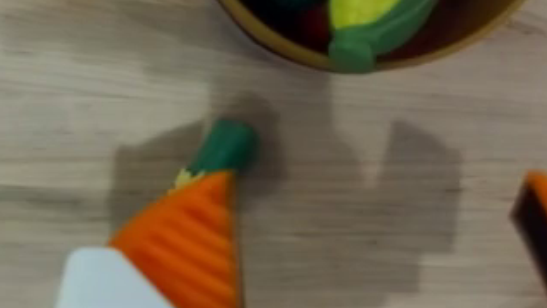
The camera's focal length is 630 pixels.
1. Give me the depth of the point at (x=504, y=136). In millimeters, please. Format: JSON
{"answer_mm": 315}
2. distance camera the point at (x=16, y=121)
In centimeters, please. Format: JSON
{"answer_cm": 27.4}
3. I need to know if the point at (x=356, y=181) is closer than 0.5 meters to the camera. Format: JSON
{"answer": true}
